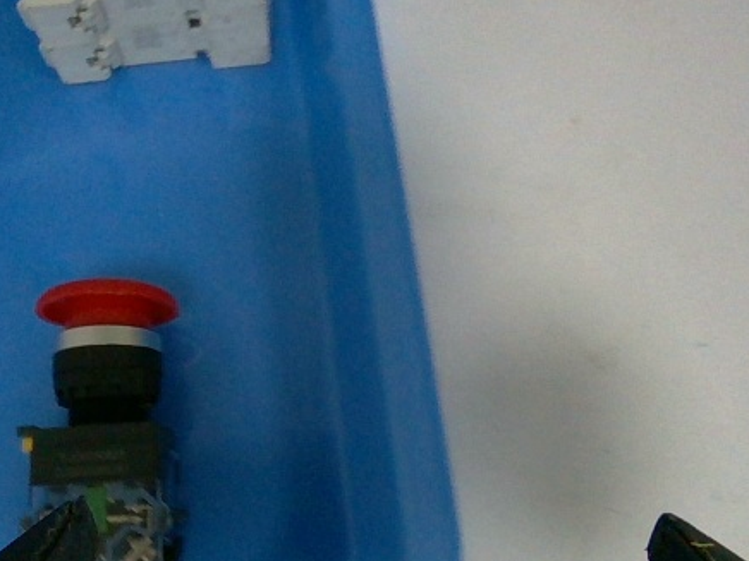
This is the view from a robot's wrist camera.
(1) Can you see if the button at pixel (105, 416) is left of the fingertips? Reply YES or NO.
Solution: YES
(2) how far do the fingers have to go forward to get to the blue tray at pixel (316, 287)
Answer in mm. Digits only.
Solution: 120
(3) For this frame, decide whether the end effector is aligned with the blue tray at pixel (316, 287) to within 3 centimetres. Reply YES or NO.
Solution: YES
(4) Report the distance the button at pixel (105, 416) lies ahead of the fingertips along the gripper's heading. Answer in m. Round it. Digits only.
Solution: 0.07
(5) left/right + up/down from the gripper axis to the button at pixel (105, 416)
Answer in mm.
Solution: 57 left, 28 down
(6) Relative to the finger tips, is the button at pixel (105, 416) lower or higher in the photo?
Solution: higher
